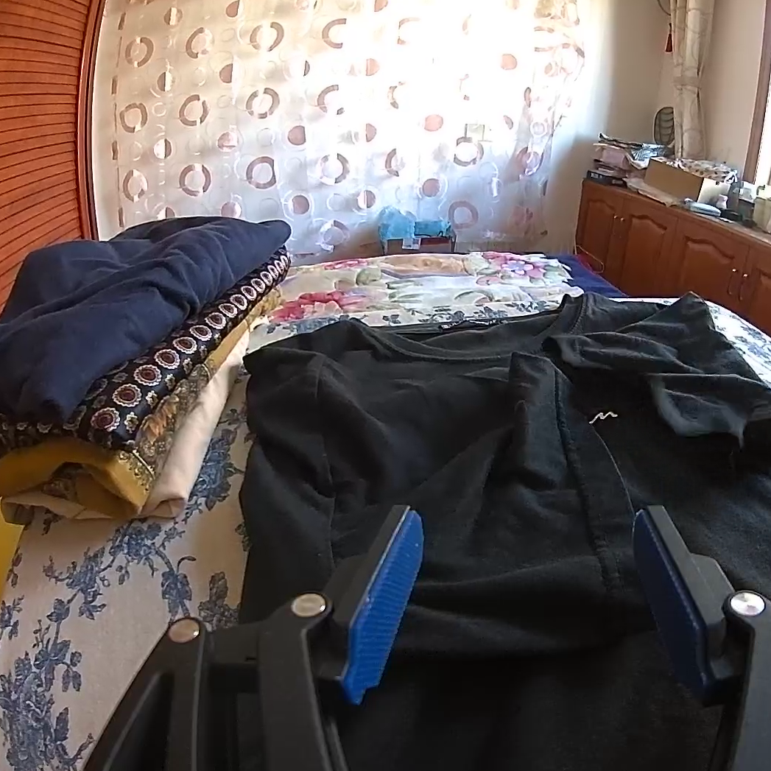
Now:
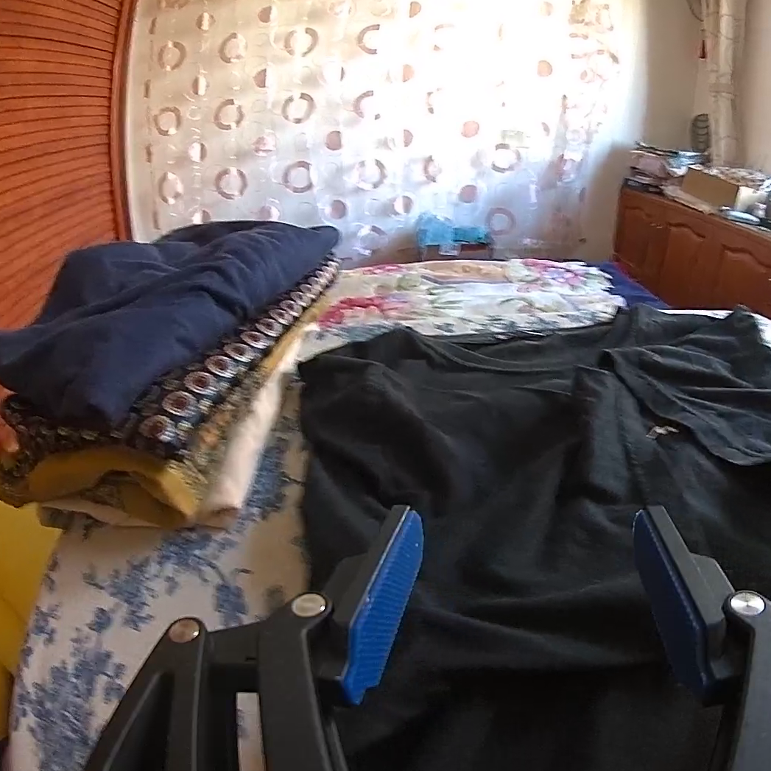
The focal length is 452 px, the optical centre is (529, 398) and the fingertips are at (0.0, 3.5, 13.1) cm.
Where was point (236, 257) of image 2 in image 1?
[184, 253]
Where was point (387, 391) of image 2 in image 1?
[328, 381]
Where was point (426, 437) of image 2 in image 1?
[364, 426]
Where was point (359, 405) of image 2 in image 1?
[300, 396]
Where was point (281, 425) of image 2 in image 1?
[228, 417]
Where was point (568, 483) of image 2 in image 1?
[500, 469]
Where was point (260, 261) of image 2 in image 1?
[208, 257]
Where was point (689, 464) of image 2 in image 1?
[628, 449]
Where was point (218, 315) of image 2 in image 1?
[166, 310]
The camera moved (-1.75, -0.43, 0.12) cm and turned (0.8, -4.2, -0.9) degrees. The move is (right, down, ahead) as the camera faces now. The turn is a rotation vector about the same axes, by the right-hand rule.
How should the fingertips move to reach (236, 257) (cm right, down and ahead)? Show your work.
Match in image 1: (184, 253)
Lens distortion: too large to triangulate
Estimated depth ≈ 23.3 cm
Right of the camera ≈ -18.7 cm
Down from the camera ≈ -9.0 cm
From the fingertips = (right, down, depth) − fingertips = (-18.7, -9.0, 23.3) − (0.0, 3.5, 13.1) = (-18.7, -12.5, 10.2) cm
Between the fingers? no
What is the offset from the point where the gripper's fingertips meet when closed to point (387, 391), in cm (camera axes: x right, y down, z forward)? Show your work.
Match in image 1: (328, 381)
Lens distortion: too large to triangulate
Estimated depth ≈ 25.7 cm
Right of the camera ≈ -8.3 cm
Down from the camera ≈ -0.4 cm
From the fingertips = (right, down, depth) − fingertips = (-8.3, -0.4, 25.7) − (0.0, 3.5, 13.1) = (-8.3, -3.9, 12.6) cm
Between the fingers? no
